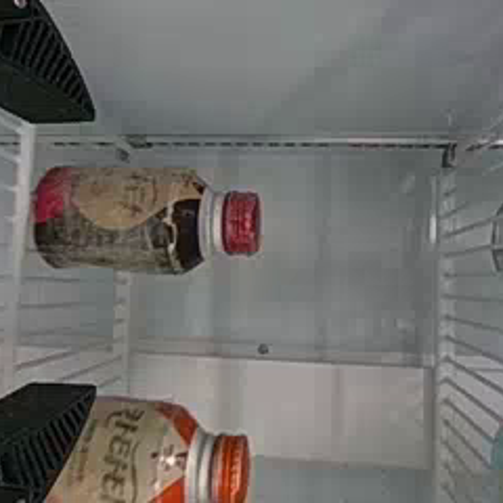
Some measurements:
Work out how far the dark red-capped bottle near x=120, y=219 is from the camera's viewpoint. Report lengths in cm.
24.8cm
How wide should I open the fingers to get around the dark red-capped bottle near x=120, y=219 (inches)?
2.3in
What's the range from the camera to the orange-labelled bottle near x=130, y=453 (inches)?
9.5in
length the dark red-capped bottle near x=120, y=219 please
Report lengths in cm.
12.9cm
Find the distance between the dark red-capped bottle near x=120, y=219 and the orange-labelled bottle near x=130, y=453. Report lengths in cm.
12.6cm
